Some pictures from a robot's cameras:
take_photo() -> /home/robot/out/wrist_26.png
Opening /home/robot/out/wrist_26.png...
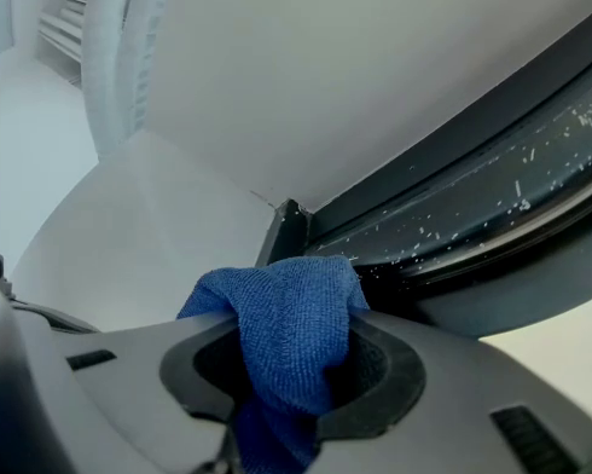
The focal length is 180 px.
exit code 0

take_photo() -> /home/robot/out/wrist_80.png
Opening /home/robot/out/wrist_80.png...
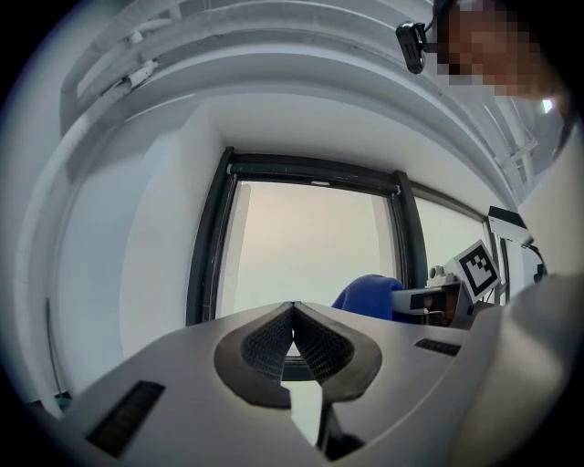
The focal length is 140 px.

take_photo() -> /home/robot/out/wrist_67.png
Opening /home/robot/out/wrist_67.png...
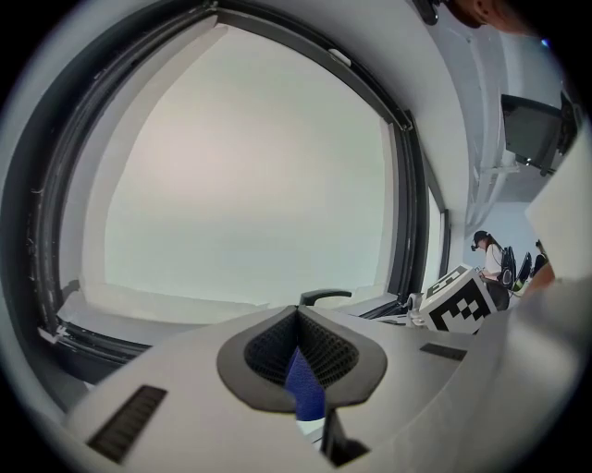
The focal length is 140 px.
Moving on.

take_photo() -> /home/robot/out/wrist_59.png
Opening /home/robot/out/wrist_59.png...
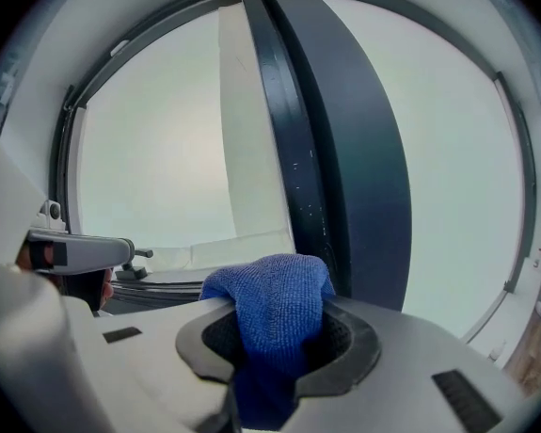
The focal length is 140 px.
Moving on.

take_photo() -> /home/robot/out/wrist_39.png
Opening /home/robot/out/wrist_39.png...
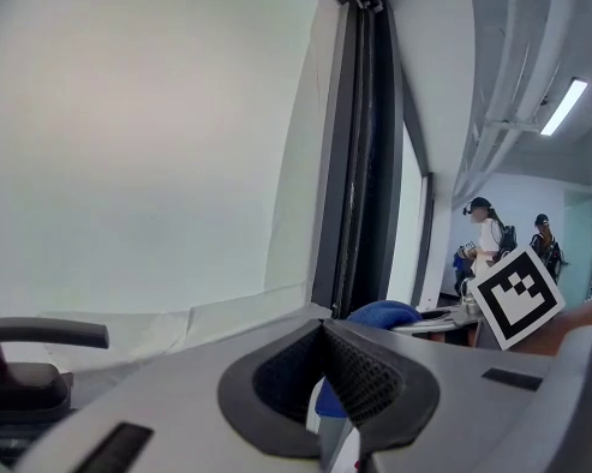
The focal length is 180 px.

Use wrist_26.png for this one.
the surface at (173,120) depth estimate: 17.1cm.
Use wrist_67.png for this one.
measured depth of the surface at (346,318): 8.0cm.
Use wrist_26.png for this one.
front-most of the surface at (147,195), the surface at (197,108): The surface at (197,108).
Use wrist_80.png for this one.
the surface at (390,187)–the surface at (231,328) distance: 80.6cm.
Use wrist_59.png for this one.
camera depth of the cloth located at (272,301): 6.6cm.
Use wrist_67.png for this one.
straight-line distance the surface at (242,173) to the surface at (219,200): 5.7cm.
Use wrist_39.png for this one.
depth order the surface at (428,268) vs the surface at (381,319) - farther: The surface at (428,268).
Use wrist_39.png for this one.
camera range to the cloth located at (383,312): 17.5cm.
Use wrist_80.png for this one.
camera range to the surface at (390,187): 59.5cm.
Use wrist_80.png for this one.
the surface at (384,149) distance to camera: 51.6cm.
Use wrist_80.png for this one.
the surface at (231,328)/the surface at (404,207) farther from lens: The surface at (404,207).
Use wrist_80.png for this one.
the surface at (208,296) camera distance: 41.6cm.
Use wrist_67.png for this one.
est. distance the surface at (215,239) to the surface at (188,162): 12.3cm.
